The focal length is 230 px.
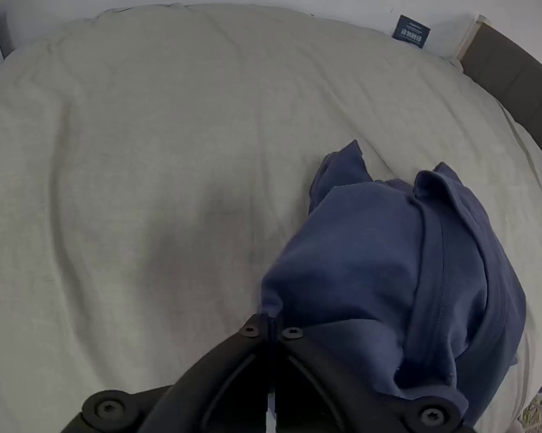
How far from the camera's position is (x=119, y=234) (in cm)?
14.8

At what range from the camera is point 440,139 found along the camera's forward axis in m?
0.283

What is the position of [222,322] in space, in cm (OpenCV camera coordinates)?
(-3.1, 6.7, 13.5)

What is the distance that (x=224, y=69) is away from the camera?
0.273 m

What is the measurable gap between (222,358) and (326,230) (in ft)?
0.251

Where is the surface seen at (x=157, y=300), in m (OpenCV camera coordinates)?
(-0.073, 0.054, 0.133)

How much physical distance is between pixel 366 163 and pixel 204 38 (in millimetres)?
373

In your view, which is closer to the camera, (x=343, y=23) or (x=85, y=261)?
(x=85, y=261)

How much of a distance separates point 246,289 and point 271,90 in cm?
23.2

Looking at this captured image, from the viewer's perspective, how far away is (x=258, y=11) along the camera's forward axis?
1.678 feet

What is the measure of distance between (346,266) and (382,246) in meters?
0.021

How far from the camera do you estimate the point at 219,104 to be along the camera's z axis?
0.755 ft

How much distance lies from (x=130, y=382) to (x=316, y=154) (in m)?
0.238

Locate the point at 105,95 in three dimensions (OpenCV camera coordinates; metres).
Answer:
(-0.209, -0.151, 0.218)

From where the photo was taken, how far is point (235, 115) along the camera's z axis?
0.225 meters

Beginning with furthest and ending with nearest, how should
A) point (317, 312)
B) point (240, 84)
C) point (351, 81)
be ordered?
point (351, 81) > point (240, 84) > point (317, 312)

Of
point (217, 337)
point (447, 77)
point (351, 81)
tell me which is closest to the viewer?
point (217, 337)

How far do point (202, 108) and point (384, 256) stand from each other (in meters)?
0.222

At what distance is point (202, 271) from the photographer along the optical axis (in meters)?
0.148

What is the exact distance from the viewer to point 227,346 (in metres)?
0.077

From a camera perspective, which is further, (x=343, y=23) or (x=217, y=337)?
(x=343, y=23)

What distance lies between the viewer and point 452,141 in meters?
0.291

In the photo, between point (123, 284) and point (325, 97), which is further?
point (325, 97)
